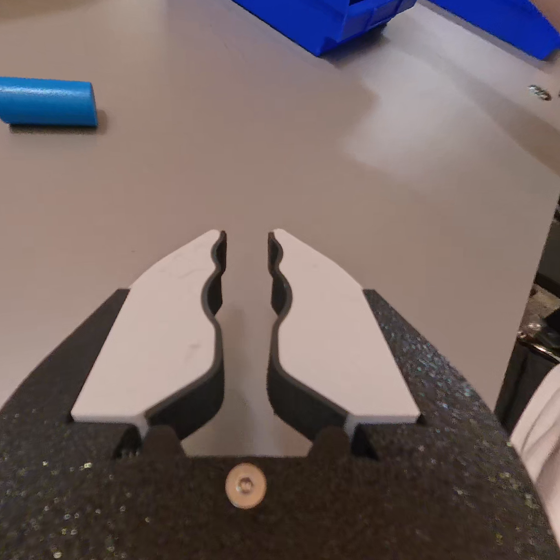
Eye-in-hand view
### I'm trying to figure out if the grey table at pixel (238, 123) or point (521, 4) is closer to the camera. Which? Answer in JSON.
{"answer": "grey table at pixel (238, 123)"}

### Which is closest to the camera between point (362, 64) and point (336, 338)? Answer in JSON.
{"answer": "point (336, 338)"}

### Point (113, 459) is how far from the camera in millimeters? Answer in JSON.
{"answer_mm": 55}

